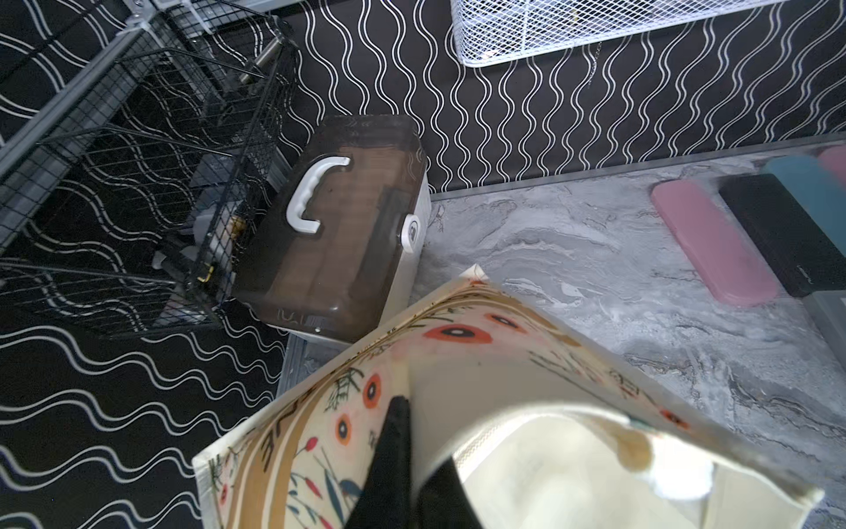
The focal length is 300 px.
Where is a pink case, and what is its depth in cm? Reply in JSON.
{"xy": [736, 274], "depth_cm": 44.9}
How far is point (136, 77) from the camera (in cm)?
31.5
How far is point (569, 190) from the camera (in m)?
0.593
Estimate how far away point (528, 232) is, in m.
0.562
